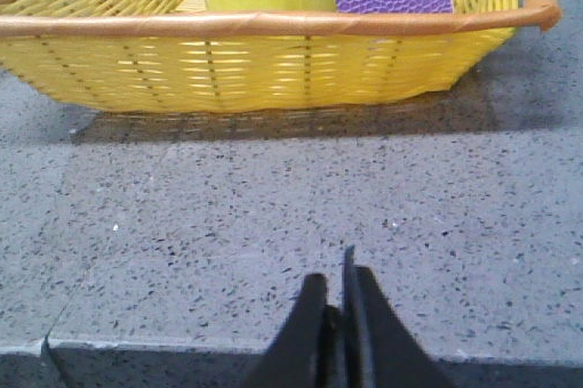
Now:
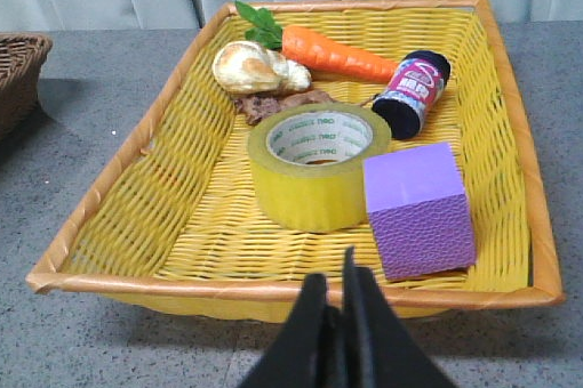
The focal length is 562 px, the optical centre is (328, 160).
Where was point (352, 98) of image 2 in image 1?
out of view
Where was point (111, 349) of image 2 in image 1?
[27, 148]
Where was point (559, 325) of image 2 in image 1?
[556, 106]
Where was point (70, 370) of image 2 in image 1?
out of view
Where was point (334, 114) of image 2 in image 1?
out of view
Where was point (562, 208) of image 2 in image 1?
[555, 28]
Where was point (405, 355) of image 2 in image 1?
on the gripper
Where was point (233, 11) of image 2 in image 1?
out of view
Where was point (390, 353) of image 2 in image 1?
on the gripper
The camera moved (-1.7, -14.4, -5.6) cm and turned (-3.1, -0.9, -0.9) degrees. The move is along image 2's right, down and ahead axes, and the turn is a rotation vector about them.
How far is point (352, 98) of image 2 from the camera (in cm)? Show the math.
Match in image 1: out of view, so can't triangulate
Depth by eye: about 56.8 cm
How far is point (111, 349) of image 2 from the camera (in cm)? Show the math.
Match in image 1: (27, 148)
Lens distortion: small
With the camera's turn undone = (27, 148) rotated by (3.1, 0.9, 0.9) degrees = (38, 113)
Shift in y = 113 - 349 = -236 px
Pixels from centre = 113 - 160 = -47 px
Depth = (focal length * move down - pixels from centre * move ahead) / shift = (562 * (-14.4) - (-47) * (-5.6)) / (-236) = (-8092.8 - 263.2) / (-236) = -8356 / (-236) = 35.4 cm
